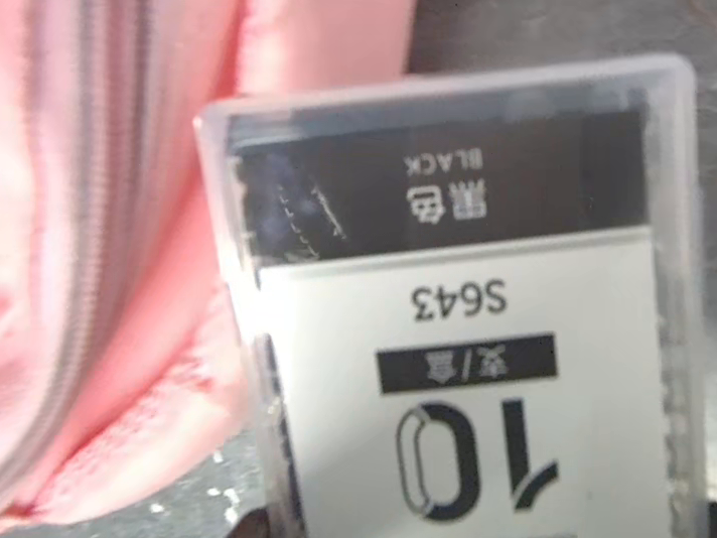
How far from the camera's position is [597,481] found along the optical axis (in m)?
0.08

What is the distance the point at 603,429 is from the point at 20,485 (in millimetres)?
115

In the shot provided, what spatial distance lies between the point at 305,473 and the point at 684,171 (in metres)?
0.06

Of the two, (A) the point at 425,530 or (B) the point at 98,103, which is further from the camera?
(B) the point at 98,103

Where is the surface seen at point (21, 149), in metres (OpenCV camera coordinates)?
(-0.048, -0.017, 0.109)

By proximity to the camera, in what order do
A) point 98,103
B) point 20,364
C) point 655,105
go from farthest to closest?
1. point 20,364
2. point 98,103
3. point 655,105

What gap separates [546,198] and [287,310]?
0.106ft

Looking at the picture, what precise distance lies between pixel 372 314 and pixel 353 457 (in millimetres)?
17

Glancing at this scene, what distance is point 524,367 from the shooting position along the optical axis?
7.8 cm

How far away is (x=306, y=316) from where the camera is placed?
0.271 feet

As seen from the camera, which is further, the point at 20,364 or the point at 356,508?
the point at 20,364

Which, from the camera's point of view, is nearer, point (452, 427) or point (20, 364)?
point (452, 427)

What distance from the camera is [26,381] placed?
13.1cm

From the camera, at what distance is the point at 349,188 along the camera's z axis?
0.253 feet

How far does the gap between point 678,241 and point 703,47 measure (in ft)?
0.30

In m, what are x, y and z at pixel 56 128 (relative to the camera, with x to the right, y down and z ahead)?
(-0.043, -0.020, 0.108)

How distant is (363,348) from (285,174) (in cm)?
2.1

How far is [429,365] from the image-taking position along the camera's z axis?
80mm

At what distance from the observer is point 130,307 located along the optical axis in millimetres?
132

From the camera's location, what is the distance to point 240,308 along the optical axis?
0.276 feet

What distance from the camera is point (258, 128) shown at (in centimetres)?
7.8

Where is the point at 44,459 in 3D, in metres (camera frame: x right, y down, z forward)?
(-0.055, 0.031, 0.145)

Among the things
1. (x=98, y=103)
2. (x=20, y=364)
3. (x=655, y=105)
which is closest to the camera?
(x=655, y=105)
